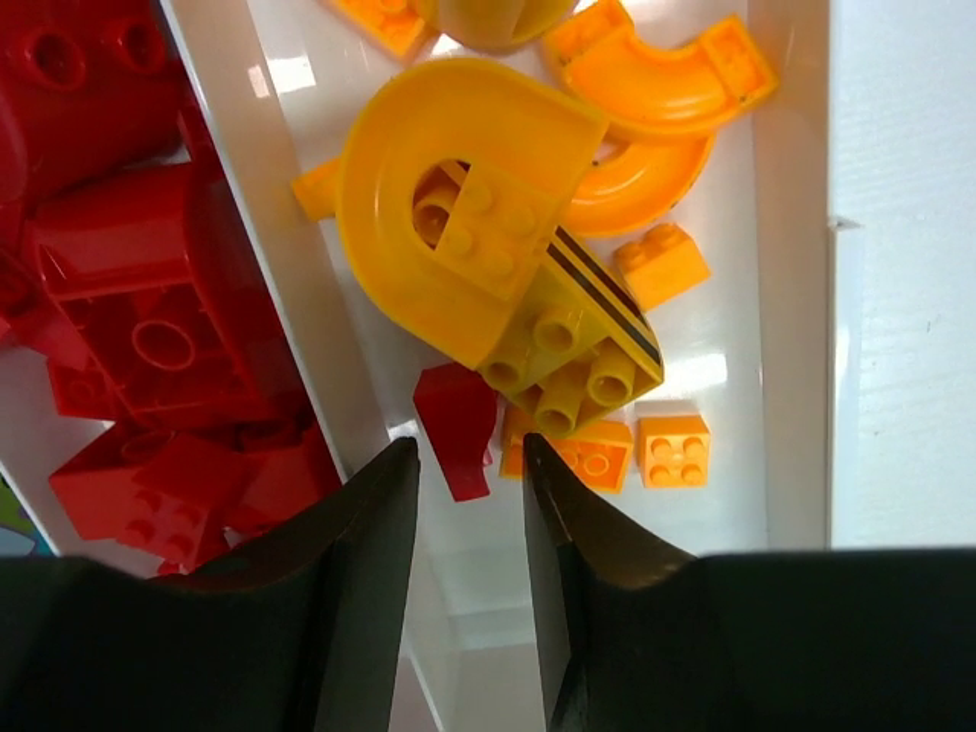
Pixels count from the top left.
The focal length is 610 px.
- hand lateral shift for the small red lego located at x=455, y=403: 0.3 centimetres to the left
